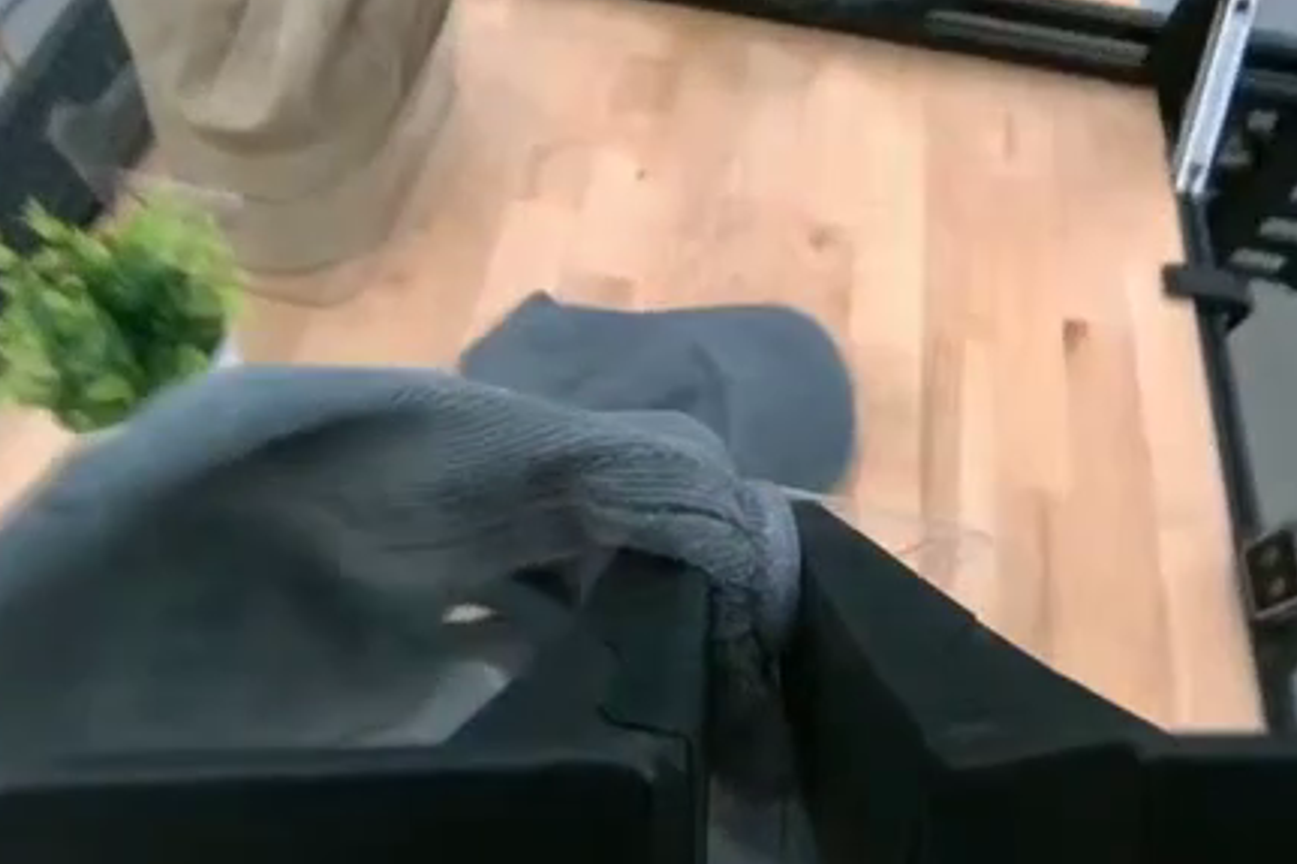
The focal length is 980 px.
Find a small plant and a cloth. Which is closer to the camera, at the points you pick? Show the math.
Small plant: pixel (103, 332), depth ≈ 42.2 cm
Cloth: pixel (738, 365), depth ≈ 55.7 cm
Comparison: 42.2 < 55.7
Closer: small plant
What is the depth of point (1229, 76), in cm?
71.0
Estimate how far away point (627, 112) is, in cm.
72.4
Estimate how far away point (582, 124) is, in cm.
71.2
